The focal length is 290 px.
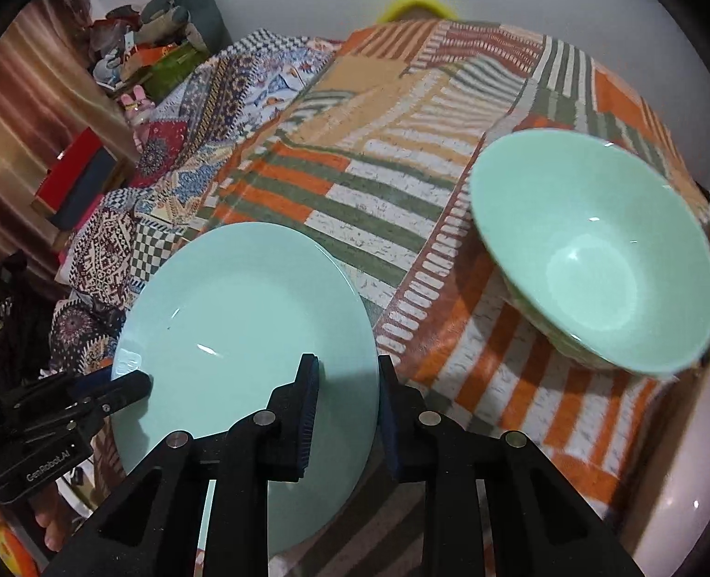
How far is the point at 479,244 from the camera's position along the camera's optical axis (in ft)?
0.48

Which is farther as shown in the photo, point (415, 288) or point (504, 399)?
point (415, 288)

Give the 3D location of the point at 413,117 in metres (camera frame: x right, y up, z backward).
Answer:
(0.052, 0.150, -0.215)

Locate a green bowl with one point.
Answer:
(596, 271)

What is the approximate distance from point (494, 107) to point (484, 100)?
0.02 m

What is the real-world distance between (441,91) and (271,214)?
0.728ft

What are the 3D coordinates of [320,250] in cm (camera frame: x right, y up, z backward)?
(-1.6, 1.8, -13.1)

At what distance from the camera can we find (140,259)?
1.257 feet

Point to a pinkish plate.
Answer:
[675, 512]

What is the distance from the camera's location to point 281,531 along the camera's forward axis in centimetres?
8.2

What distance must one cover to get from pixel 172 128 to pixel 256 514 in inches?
30.78

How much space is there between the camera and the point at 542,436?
0.289 ft

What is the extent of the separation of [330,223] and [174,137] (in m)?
0.65

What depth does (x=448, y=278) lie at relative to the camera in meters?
0.14

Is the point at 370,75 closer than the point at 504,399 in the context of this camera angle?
No

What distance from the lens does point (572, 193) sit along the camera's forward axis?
121mm

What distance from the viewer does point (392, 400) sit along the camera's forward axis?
87 millimetres

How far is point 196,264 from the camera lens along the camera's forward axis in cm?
16.1

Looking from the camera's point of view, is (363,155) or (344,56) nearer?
(363,155)
